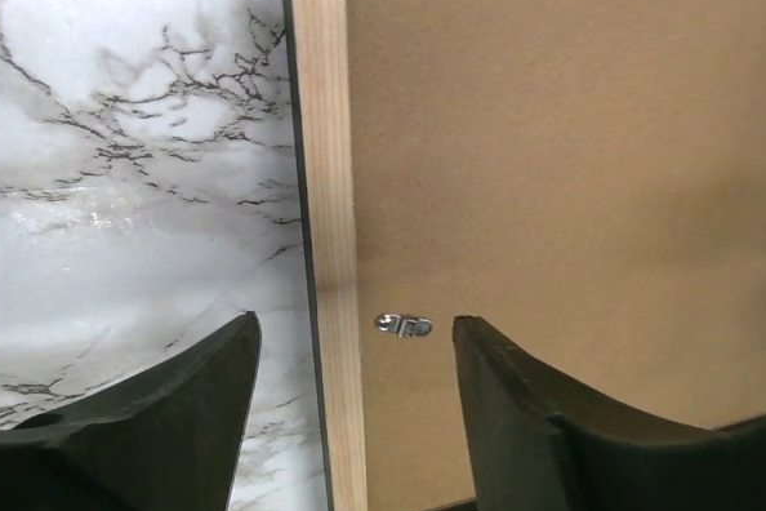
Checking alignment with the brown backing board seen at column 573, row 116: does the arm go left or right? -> Right, judging by the image.
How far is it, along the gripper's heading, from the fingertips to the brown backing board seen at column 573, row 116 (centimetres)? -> Roughly 8.3 centimetres ahead of the tips.
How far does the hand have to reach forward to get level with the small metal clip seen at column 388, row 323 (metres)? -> About 0.030 metres along the axis.
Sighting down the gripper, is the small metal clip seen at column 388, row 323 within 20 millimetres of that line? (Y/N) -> N
